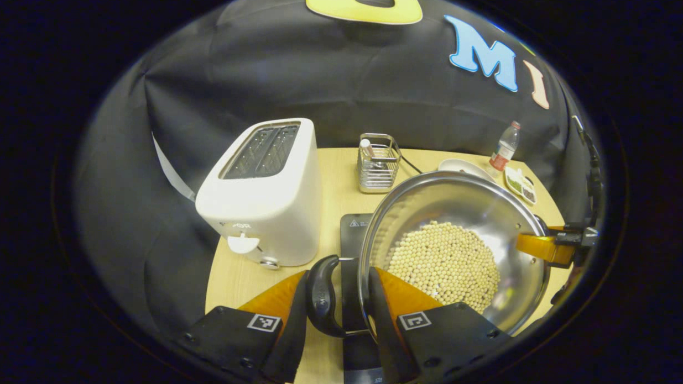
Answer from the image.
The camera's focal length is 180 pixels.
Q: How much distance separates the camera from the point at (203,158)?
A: about 45.7 cm
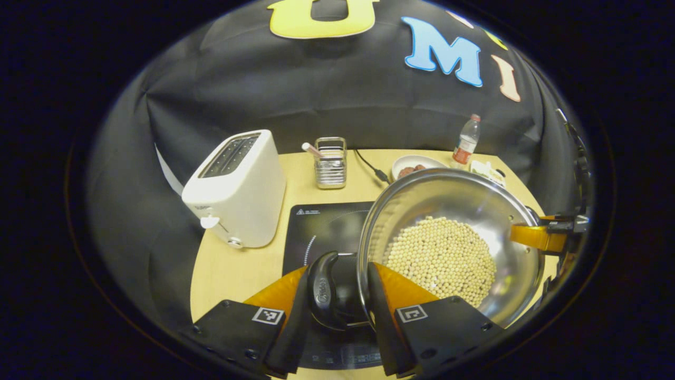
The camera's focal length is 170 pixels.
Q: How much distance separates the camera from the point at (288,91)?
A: about 38.0 cm
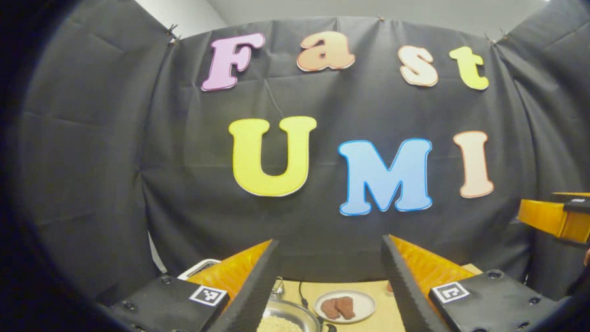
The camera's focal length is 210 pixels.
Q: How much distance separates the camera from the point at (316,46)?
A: about 77.7 cm
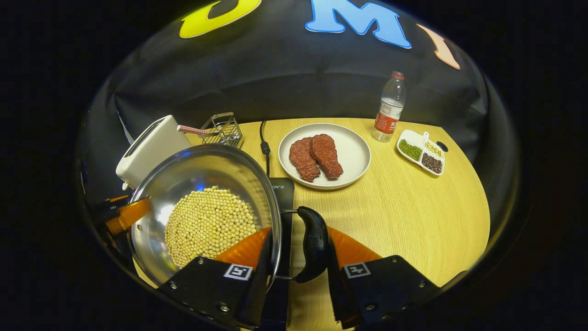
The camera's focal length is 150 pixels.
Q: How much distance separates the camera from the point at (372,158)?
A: about 32.2 cm
